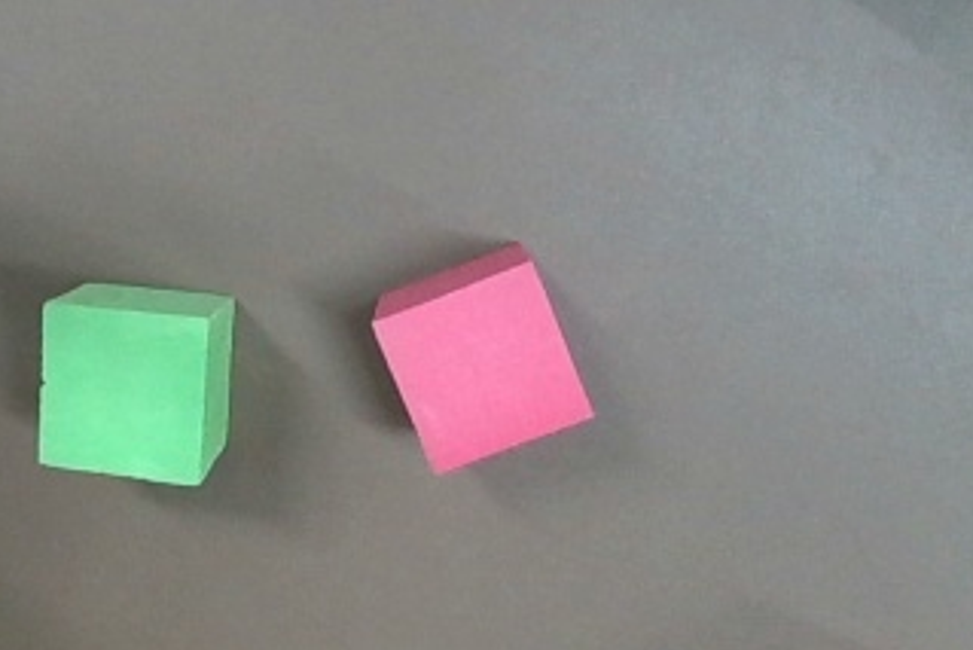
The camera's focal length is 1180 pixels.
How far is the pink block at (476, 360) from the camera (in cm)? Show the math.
Actual size ~ 5.9 cm
Endpoints: (400, 391), (559, 327)
Size in the image = sqrt((559 - 400)**2 + (391 - 327)**2) = 171 px
Distance from the camera = focal length * actual size / size in the image = 1180 * 5.9 / 171 = 40.7 cm
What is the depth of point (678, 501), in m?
0.469
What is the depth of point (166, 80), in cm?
46.3
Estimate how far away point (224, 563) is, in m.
0.479
